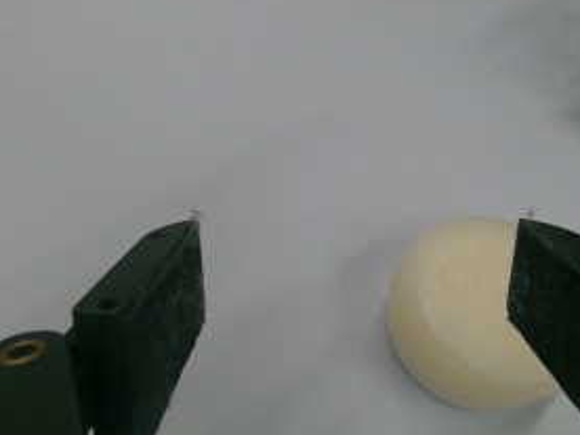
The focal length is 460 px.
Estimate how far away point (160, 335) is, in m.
0.077
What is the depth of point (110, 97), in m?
0.244
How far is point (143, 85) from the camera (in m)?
0.251
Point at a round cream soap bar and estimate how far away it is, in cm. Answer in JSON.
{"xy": [465, 354], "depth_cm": 13.7}
